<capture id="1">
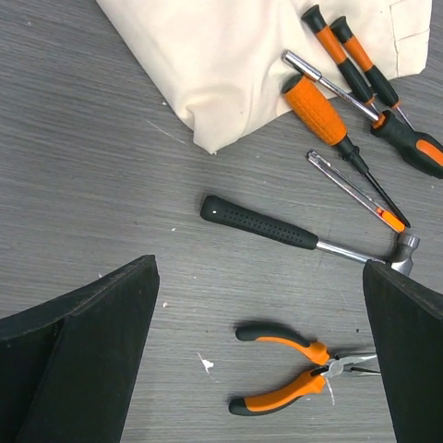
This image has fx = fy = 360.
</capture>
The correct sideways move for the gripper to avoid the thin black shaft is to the left.
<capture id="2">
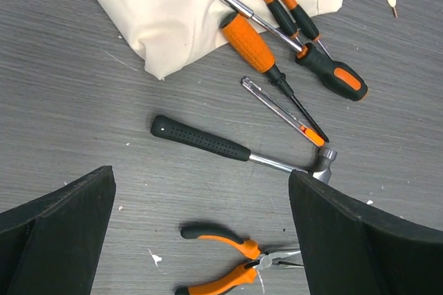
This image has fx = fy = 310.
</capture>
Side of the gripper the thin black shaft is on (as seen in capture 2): right
